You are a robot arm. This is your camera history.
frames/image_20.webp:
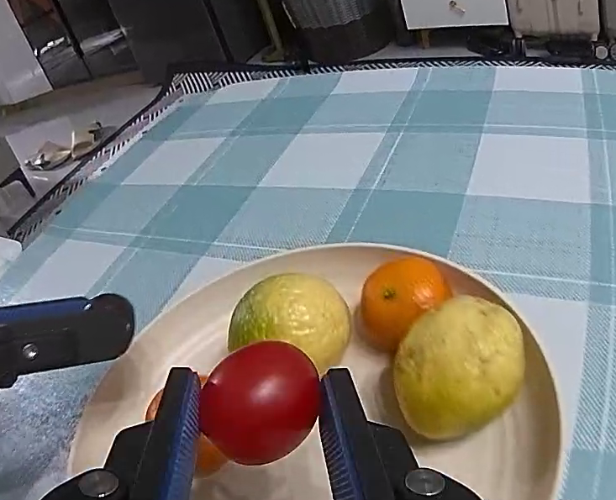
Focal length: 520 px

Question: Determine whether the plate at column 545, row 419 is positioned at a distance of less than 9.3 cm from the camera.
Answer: nope

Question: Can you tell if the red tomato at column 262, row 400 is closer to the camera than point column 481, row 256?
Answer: yep

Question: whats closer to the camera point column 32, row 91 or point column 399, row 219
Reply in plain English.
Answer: Comparing how far point column 32, row 91 and point column 399, row 219 are from the camera, the nearer is point column 399, row 219.

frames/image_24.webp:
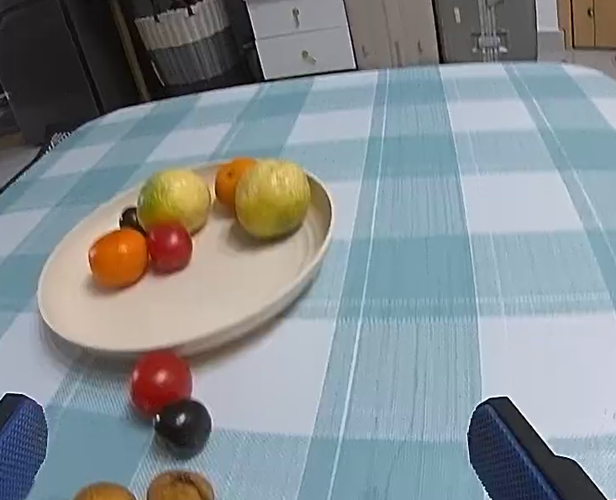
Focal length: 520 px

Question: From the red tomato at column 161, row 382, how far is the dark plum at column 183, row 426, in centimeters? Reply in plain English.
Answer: The red tomato at column 161, row 382 and the dark plum at column 183, row 426 are 2.6 cm apart.

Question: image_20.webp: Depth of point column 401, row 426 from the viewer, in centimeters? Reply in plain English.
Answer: Relative to the camera, point column 401, row 426 sits at a depth of 19.3 cm.

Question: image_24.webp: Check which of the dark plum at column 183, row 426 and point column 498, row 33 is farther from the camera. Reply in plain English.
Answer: As for the dark plum at column 183, row 426 and point column 498, row 33, the farther away is point column 498, row 33.

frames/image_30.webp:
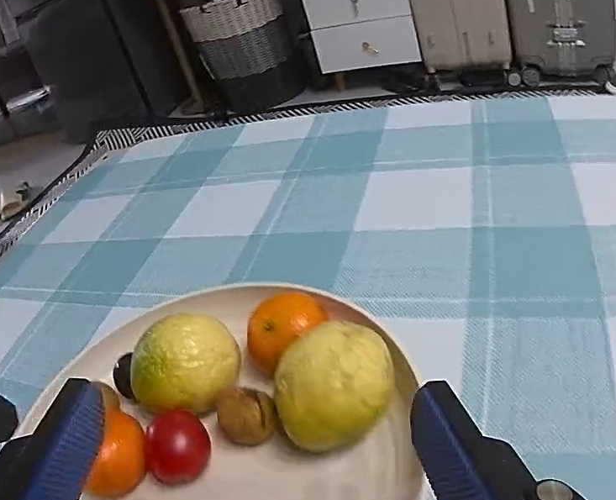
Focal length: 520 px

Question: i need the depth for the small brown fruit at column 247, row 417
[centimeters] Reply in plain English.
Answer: In camera coordinates, the small brown fruit at column 247, row 417 has a depth of 20.4 cm.

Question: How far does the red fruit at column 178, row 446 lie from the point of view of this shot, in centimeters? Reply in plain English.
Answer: The estimated depth of the red fruit at column 178, row 446 from the camera is 19.6 cm.

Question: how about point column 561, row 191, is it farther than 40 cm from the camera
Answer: nope

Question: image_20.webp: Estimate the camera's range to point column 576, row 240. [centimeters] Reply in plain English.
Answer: The photo places point column 576, row 240 at a depth of 24.5 cm.

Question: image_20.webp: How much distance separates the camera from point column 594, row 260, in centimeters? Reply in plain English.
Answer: The camera sees point column 594, row 260 at a depth of 23.2 cm.

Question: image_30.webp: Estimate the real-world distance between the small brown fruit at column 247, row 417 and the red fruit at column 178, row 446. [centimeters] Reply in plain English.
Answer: Going straight from the small brown fruit at column 247, row 417 to the red fruit at column 178, row 446 covers 3.2 cm.

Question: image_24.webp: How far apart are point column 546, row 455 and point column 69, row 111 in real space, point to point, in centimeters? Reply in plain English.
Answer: The real-world distance between point column 546, row 455 and point column 69, row 111 is approximately 229.3 cm.

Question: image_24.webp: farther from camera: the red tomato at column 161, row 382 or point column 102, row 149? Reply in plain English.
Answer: Measured from the camera, the farther of the red tomato at column 161, row 382 and point column 102, row 149 is point column 102, row 149.

